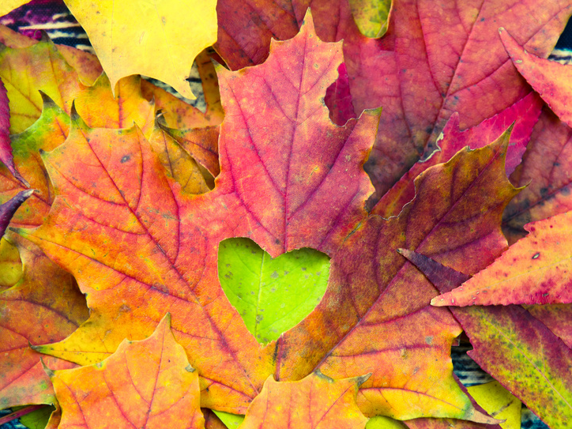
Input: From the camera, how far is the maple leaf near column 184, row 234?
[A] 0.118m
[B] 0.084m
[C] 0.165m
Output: [C]
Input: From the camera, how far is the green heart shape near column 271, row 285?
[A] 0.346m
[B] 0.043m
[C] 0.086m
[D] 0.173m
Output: [D]
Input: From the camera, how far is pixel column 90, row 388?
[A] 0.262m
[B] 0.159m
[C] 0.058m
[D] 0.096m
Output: [B]
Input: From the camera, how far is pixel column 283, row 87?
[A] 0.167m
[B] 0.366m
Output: [A]
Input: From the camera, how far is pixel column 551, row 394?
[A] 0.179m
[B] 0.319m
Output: [A]
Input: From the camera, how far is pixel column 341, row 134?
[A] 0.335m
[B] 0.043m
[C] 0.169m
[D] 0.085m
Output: [C]
